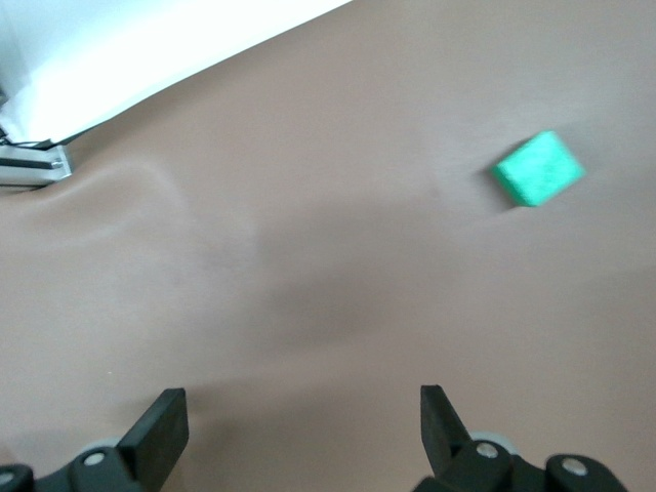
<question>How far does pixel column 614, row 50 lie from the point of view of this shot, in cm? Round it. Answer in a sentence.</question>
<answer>Pixel column 614, row 50 lies at roughly 36 centimetres from the camera.</answer>
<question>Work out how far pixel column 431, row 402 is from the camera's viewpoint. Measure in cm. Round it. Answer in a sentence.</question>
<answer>The camera's distance to pixel column 431, row 402 comes out to 13 centimetres.</answer>
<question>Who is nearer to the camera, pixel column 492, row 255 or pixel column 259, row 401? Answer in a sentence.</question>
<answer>The nearer to the camera, of pixel column 492, row 255 and pixel column 259, row 401, is pixel column 492, row 255.</answer>
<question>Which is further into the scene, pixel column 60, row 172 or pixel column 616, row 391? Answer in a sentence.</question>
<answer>Of the two, pixel column 60, row 172 and pixel column 616, row 391, the farther is pixel column 60, row 172.</answer>
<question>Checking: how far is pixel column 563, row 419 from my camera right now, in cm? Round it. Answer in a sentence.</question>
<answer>The z-distance from the camera to pixel column 563, row 419 is 41 centimetres.</answer>
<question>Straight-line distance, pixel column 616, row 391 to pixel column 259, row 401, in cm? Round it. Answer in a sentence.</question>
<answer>The estimated distance from pixel column 259, row 401 to pixel column 616, row 391 is 38 centimetres.</answer>
